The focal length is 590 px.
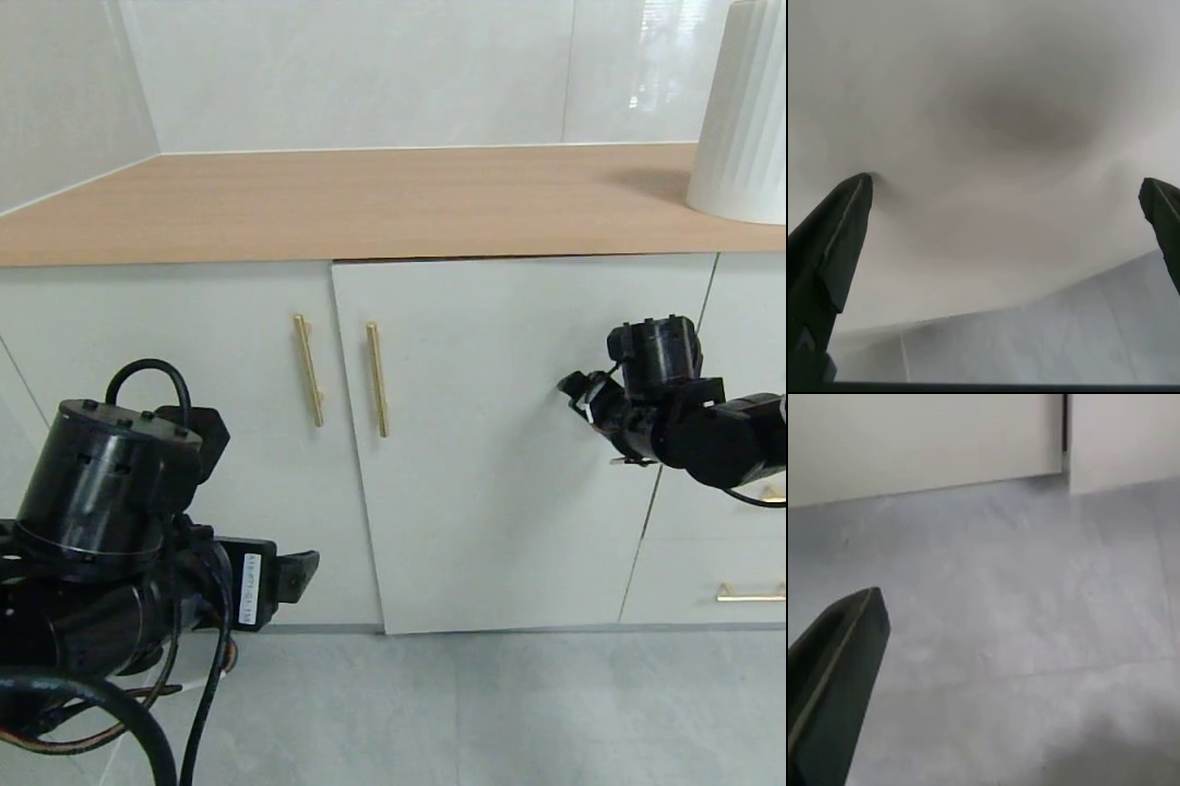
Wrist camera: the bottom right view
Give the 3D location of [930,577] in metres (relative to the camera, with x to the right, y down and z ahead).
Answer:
(-0.067, -0.015, 0.770)

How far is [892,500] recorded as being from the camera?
2.610 ft

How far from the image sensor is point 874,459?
60.1cm

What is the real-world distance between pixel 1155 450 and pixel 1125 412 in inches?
3.59

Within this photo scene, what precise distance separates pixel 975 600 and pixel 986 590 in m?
0.020

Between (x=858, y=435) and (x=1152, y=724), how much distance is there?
46.8cm

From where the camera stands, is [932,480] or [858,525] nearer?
[932,480]

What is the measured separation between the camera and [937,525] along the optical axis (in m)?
0.781

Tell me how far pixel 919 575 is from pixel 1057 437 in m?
0.275

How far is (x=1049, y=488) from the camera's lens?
77.3 centimetres

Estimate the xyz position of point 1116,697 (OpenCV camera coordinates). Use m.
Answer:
(0.168, 0.137, 0.714)

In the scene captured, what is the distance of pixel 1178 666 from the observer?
28.00 inches

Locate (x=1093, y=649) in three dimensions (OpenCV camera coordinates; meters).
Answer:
(0.141, 0.076, 0.731)

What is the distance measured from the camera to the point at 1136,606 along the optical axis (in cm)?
73.6

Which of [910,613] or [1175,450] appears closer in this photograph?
[1175,450]

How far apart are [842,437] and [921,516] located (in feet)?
0.763

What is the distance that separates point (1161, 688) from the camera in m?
0.708

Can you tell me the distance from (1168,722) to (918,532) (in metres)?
0.405

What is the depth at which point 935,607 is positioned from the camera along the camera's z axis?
2.502 ft

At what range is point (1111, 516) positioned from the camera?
76.2 centimetres
